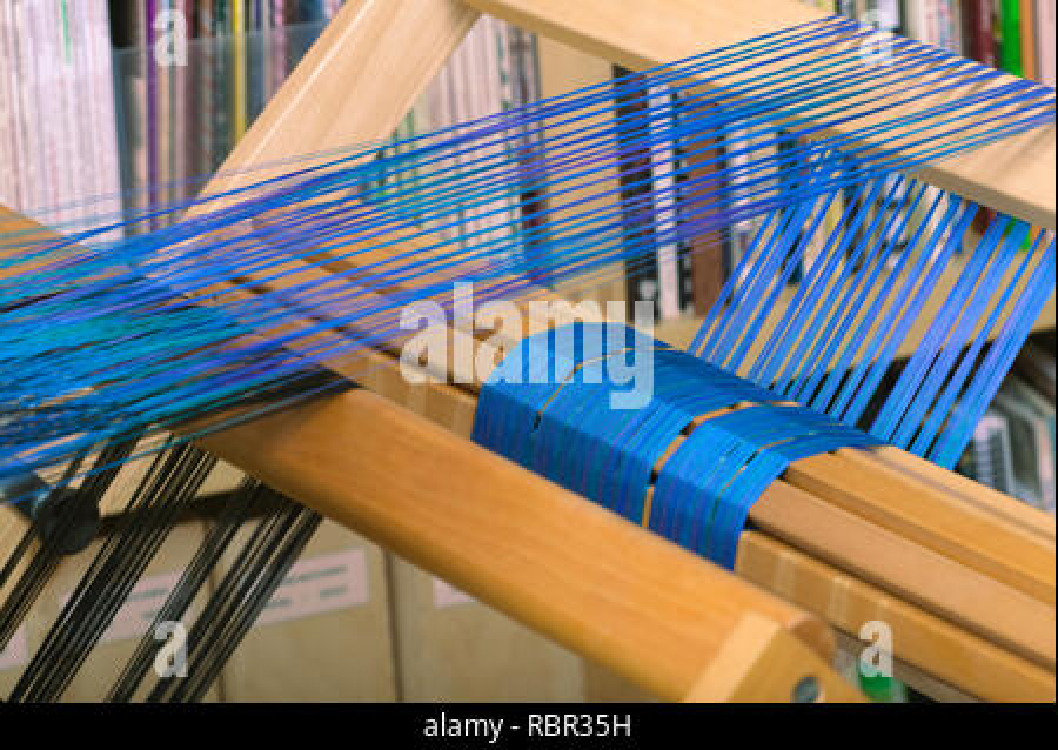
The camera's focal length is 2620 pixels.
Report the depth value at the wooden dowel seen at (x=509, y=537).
Roughly 1.49 metres.
